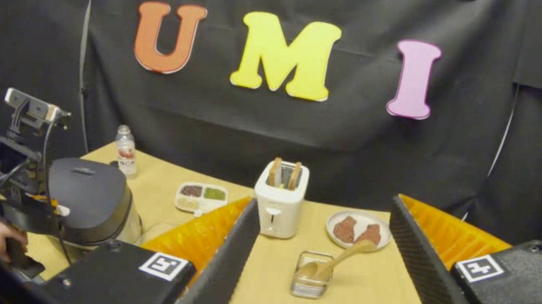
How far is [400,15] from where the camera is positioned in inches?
28.79

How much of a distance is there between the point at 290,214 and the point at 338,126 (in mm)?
414

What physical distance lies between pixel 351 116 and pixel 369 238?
0.467m

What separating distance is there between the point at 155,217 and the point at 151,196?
0.104m

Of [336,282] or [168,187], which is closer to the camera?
[336,282]

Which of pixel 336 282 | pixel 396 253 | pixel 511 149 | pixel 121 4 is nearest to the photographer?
pixel 336 282

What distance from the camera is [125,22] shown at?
87.4 cm

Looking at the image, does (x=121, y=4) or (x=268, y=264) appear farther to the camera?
(x=121, y=4)

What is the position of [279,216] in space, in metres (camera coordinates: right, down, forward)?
(0.015, 0.184, 0.649)

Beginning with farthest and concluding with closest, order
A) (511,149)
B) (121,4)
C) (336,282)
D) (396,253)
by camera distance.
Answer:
(121,4)
(511,149)
(396,253)
(336,282)

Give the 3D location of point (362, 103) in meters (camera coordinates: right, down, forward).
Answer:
(0.311, -0.182, 0.852)

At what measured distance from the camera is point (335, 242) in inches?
27.11

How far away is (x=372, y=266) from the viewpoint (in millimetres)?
595

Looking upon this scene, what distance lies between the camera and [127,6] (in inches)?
33.32

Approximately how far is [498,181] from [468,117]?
342 mm

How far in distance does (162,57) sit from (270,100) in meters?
0.470

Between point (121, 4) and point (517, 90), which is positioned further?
point (121, 4)

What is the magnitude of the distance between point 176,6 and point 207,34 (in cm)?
19.5

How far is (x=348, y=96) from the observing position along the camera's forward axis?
0.863m

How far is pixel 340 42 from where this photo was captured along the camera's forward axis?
2.693ft

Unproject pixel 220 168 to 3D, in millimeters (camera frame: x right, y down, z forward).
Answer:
(-201, 76, 1035)

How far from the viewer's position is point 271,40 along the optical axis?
86.3cm

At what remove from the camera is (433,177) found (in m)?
0.882
